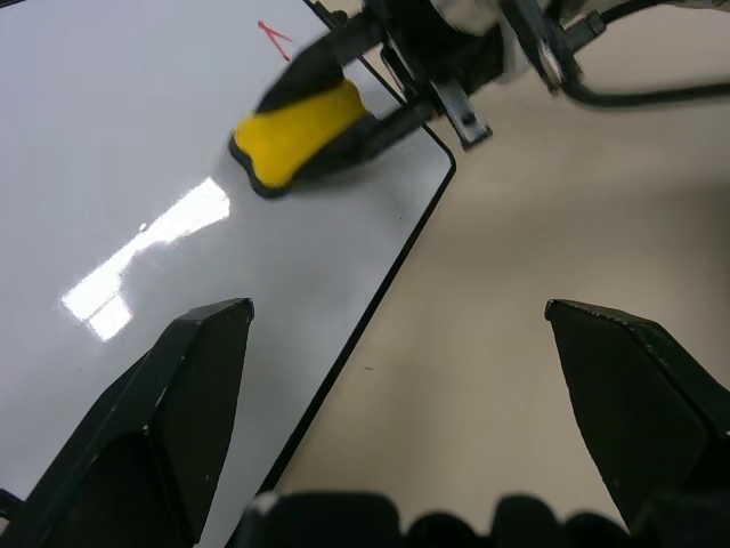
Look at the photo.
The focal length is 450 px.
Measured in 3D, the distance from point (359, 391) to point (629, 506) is 13.3 centimetres.
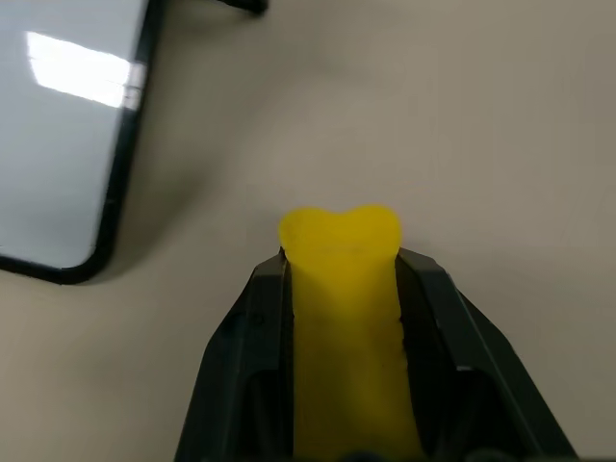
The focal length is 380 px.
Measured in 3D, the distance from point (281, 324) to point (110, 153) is 5.8 centimetres.
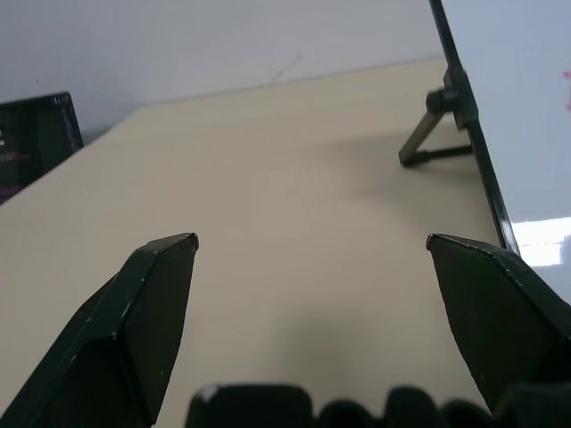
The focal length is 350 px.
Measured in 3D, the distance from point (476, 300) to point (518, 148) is 15.1 centimetres.
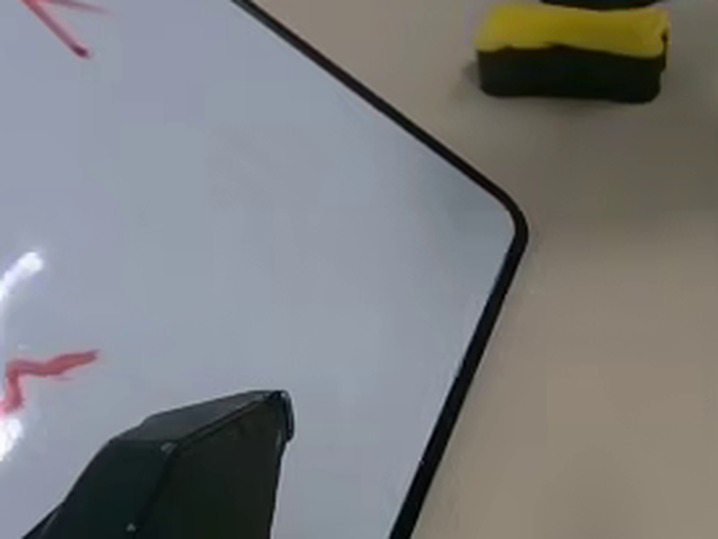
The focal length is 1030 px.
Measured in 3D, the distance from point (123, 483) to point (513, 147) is 30.2 centimetres.
